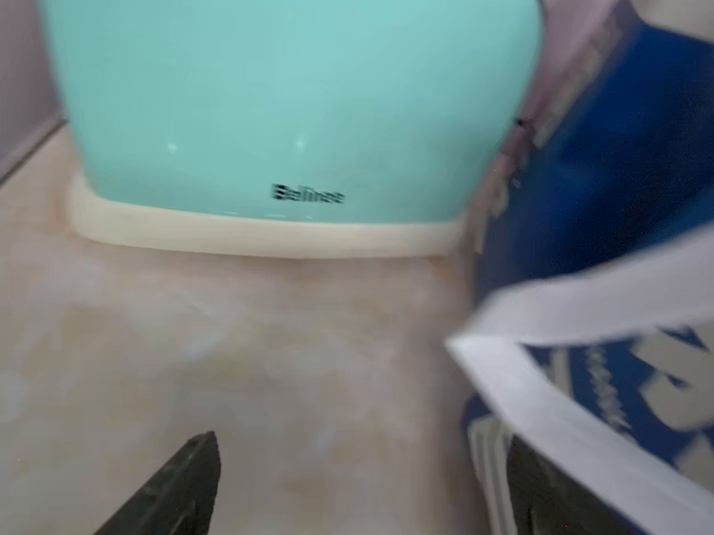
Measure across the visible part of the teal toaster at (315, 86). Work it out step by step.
Actual size ≈ 23.0 cm
Opposite edges: (58, 86), (530, 86)
Apparent size = 530 - 58 = 472 px
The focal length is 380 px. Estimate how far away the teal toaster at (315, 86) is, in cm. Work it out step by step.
Distance = focal length * actual size / apparent size = 380 * 23.0 / 472 = 18.5 cm
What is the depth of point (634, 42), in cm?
16.4
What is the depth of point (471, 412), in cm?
20.4
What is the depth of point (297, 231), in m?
0.237
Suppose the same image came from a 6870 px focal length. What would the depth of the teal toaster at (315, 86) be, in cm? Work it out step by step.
Distance = focal length * actual size / apparent size = 6870 * 23.0 / 472 = 334.8 cm
